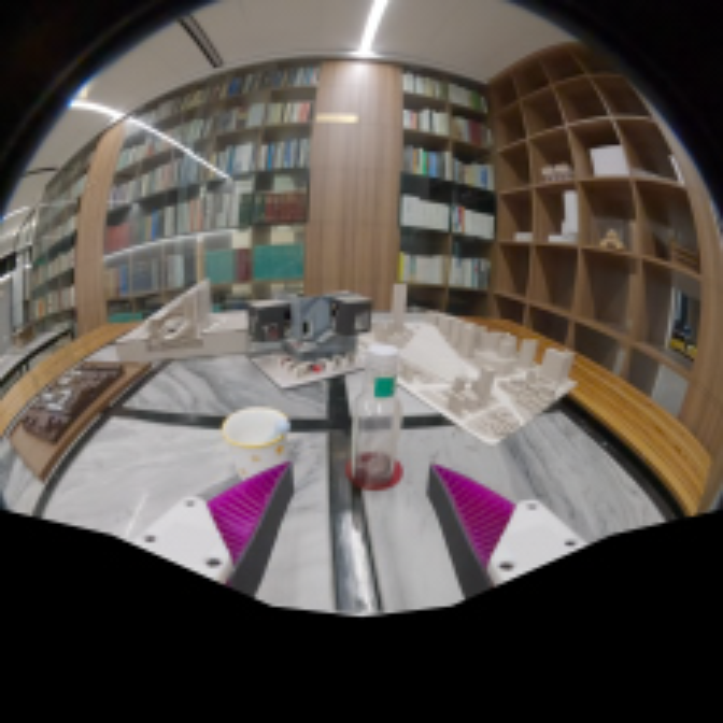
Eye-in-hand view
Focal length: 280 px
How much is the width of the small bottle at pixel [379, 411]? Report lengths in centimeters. About 5.7 centimeters across.
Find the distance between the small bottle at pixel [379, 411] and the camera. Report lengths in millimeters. The camera is 342 millimeters from the small bottle at pixel [379, 411].
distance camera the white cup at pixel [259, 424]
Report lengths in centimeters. 41.2 centimeters or so.
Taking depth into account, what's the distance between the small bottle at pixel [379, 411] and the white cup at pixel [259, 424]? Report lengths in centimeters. My estimate is 19.6 centimeters.
